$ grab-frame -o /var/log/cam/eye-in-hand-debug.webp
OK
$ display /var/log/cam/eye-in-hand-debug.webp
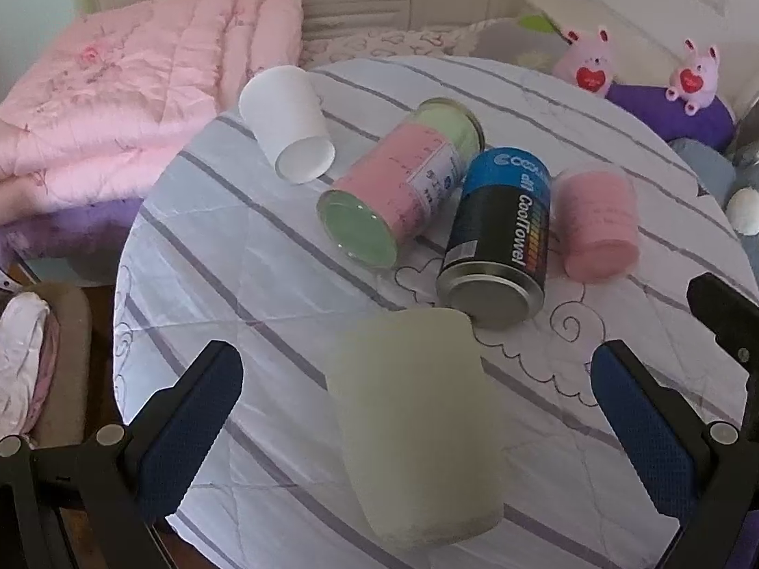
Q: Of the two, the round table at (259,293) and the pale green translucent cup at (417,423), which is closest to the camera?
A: the pale green translucent cup
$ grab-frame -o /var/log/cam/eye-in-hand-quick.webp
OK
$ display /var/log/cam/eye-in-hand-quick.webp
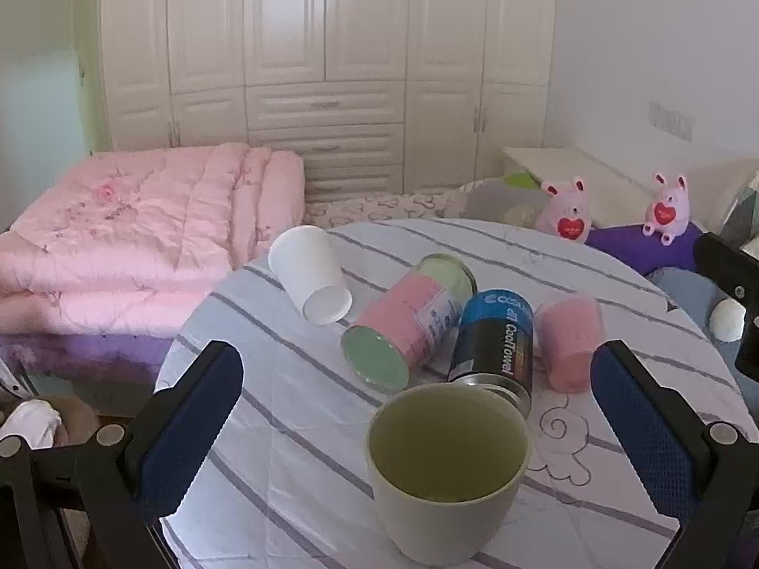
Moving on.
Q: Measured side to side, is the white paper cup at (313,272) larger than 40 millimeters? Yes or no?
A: yes
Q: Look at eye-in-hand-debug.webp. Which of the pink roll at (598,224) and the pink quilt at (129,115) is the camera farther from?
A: the pink quilt
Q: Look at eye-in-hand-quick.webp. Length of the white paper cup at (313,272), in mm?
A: 103 millimeters
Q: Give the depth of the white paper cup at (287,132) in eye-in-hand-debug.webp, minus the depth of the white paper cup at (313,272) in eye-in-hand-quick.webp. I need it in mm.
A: -80 millimeters
